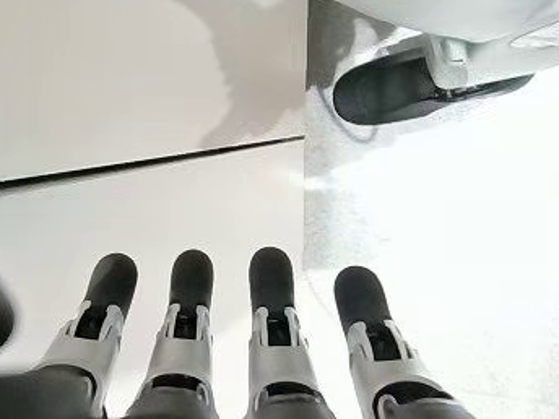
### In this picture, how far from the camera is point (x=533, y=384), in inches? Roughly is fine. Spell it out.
twenty-two inches

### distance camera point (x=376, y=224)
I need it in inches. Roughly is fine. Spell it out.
twenty-three inches

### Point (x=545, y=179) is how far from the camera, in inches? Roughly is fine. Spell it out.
twenty-one inches

